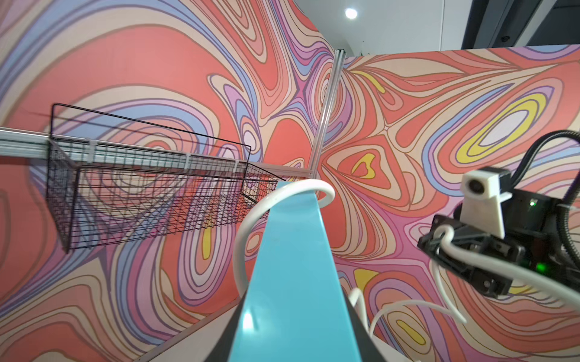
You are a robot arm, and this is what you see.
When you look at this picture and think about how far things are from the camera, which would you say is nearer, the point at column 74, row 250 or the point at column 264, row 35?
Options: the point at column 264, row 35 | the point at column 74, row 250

the point at column 74, row 250

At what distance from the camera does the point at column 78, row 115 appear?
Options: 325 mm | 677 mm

325 mm

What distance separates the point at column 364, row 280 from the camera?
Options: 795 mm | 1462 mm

795 mm

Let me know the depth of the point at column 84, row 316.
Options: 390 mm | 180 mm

390 mm

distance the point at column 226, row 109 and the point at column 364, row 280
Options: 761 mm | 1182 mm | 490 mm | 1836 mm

761 mm

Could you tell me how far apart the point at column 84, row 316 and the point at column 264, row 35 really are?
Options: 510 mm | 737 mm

737 mm

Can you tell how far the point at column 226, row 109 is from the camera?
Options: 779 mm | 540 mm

540 mm

